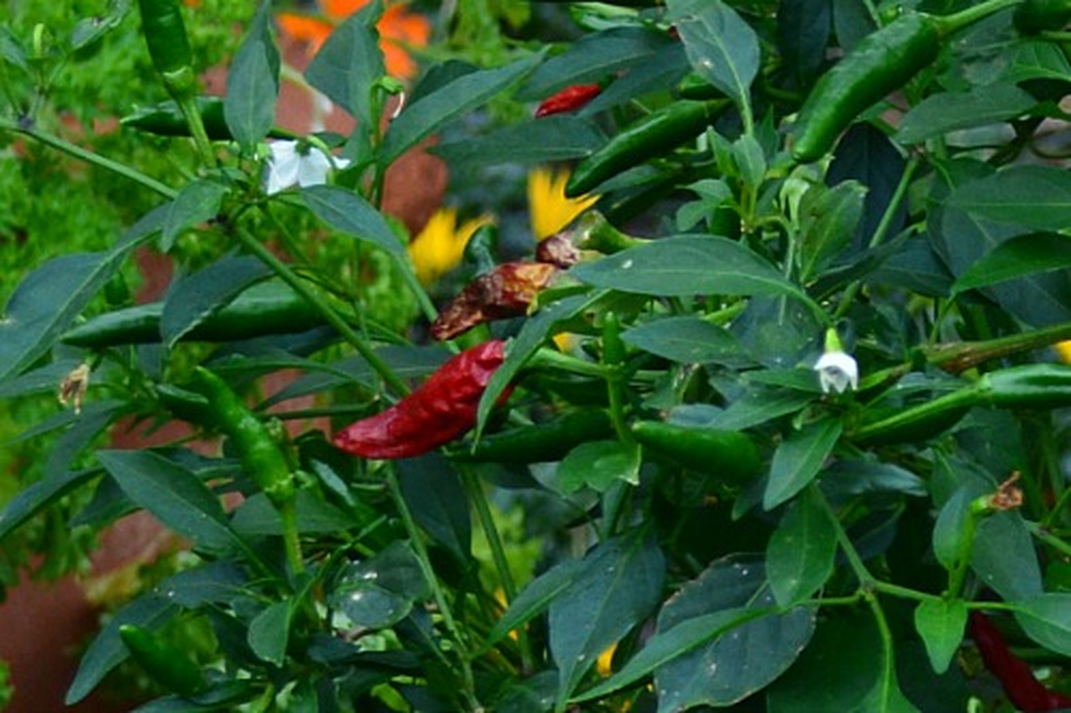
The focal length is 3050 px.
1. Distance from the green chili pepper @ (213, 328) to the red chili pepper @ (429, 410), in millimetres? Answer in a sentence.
The actual distance between the red chili pepper @ (429, 410) and the green chili pepper @ (213, 328) is close to 72 millimeters.
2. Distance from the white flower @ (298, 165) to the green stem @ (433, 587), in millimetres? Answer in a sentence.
The actual distance between the green stem @ (433, 587) and the white flower @ (298, 165) is close to 112 millimeters.
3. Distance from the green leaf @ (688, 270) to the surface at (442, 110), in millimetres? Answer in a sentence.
The actual distance between the surface at (442, 110) and the green leaf @ (688, 270) is close to 101 millimeters.
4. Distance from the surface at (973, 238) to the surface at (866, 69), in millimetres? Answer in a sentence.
The actual distance between the surface at (866, 69) and the surface at (973, 238) is close to 77 millimeters.
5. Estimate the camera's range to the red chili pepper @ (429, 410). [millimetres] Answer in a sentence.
The red chili pepper @ (429, 410) lies at roughly 736 millimeters from the camera.
